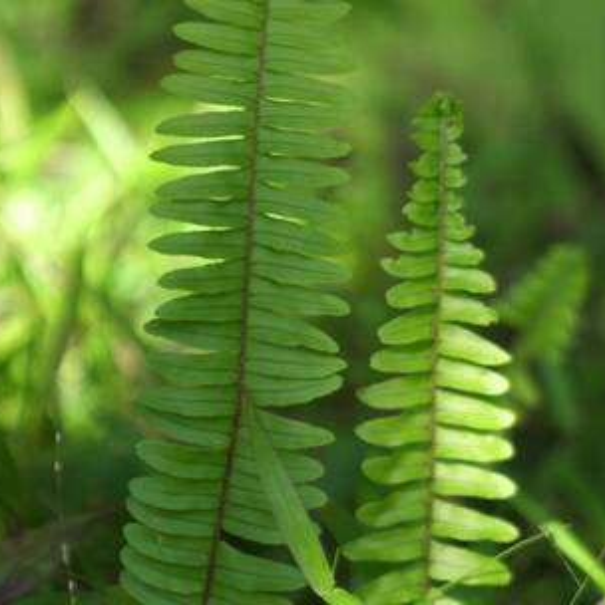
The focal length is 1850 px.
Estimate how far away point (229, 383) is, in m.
0.626
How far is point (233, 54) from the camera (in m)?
0.623
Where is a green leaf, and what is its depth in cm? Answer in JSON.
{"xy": [436, 393], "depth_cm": 63.8}
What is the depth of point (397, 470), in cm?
64.0
